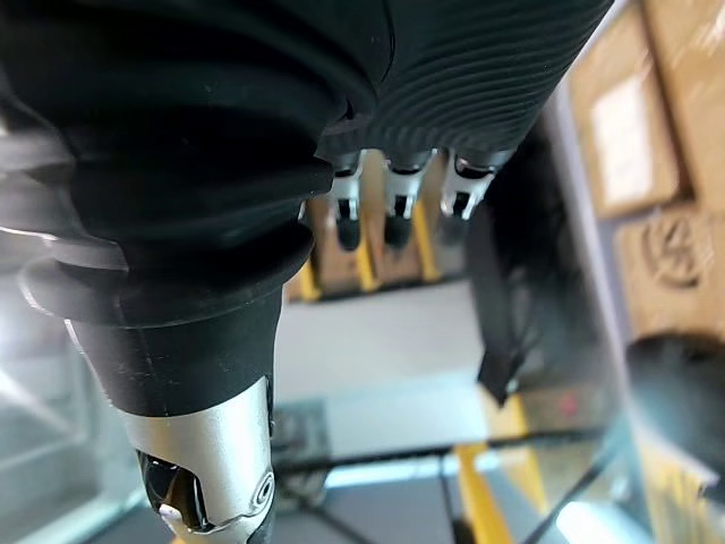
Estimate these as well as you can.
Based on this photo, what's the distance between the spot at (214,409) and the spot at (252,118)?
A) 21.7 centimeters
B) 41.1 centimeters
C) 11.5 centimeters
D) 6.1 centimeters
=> D
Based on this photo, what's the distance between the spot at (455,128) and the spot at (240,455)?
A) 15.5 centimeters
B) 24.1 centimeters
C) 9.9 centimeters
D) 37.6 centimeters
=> C
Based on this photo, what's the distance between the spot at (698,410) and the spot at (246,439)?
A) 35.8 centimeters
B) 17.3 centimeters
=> A
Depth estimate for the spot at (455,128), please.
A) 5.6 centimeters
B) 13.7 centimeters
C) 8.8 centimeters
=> C
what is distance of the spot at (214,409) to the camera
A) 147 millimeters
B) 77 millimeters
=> B
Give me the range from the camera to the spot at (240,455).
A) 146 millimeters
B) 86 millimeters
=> B
